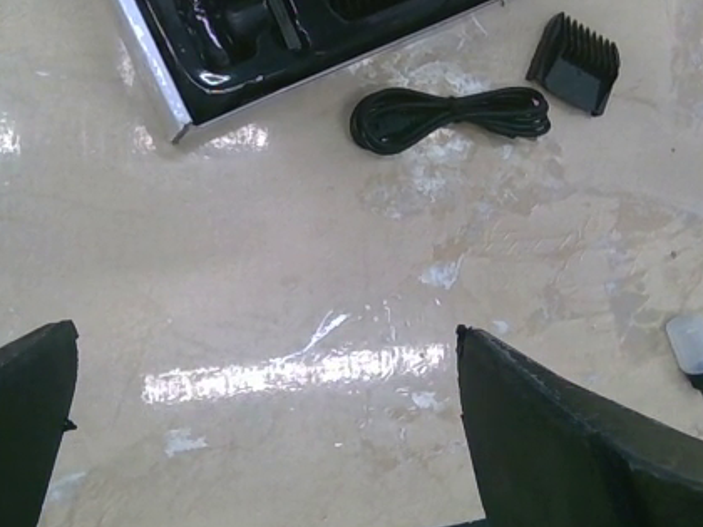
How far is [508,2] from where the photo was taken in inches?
14.37

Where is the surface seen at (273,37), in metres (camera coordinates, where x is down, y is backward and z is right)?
(-0.095, -0.269, -0.033)

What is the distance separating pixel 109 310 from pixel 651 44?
1.139 feet

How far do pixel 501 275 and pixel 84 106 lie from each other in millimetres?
237

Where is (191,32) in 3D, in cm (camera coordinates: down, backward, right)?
(-9.4, -25.8, -6.5)

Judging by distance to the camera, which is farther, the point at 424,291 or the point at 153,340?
the point at 424,291

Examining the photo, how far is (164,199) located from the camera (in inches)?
12.18

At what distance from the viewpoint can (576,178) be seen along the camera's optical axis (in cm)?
38.7

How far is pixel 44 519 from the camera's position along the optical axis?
301 mm

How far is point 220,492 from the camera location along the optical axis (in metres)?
0.329

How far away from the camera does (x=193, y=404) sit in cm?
32.1

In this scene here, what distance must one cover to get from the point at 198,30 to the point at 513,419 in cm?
21.1

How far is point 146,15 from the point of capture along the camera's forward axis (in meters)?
0.246

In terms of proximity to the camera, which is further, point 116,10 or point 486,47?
point 486,47

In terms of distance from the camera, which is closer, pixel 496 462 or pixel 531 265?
pixel 496 462

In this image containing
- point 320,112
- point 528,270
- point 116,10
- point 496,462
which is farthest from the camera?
point 528,270

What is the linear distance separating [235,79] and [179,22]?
0.032 m

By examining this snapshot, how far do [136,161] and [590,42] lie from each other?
26.0cm

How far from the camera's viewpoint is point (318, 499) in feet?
1.137

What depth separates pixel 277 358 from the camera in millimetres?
334

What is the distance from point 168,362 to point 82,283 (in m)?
0.056

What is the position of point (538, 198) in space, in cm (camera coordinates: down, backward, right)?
(-3.8, -37.9, 10.6)

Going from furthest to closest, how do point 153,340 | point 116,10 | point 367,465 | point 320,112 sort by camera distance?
point 367,465, point 320,112, point 153,340, point 116,10
